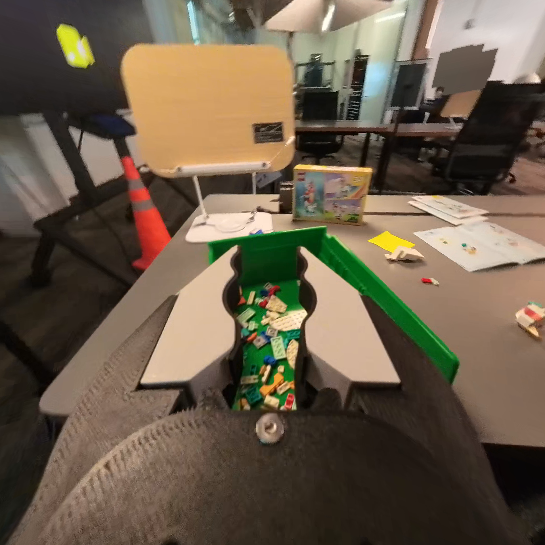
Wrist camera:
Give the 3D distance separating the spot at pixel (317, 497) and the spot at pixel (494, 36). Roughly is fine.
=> About 330 in.
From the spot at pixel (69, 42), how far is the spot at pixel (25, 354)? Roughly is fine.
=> About 58 in.
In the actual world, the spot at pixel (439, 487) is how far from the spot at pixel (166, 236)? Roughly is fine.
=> About 66 in.
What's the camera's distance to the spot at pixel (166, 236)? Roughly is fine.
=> About 60 in.
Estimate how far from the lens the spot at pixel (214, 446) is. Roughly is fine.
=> About 2 in.
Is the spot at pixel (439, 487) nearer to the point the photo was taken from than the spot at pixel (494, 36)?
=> Yes.
